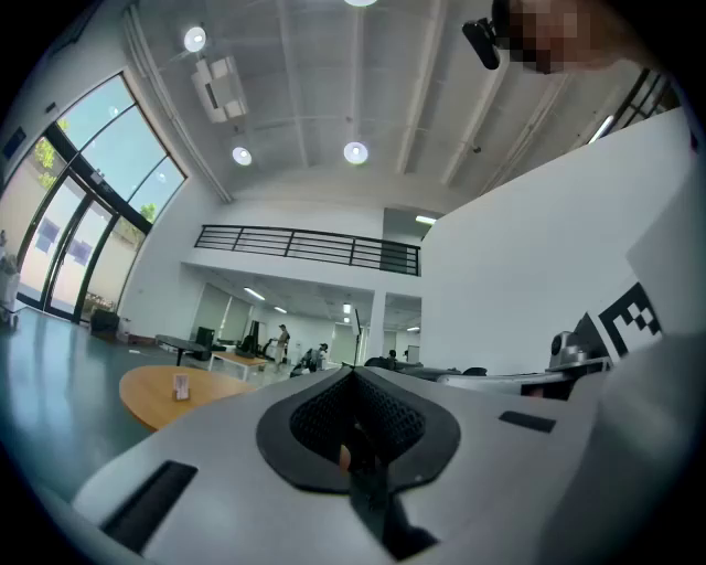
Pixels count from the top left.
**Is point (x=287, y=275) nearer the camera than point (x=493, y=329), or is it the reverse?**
It looks like point (x=493, y=329) is nearer.

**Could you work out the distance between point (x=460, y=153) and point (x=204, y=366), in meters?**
~8.66 meters

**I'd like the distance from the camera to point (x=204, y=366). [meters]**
It's about 3.37 meters away.

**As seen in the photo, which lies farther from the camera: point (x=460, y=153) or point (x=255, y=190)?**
Point (x=255, y=190) sits farther back.

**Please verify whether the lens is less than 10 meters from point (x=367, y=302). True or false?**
True.

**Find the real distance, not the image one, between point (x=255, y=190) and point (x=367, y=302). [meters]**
Estimated: 4.62 meters.

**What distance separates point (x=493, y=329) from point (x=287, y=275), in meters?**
3.30 meters

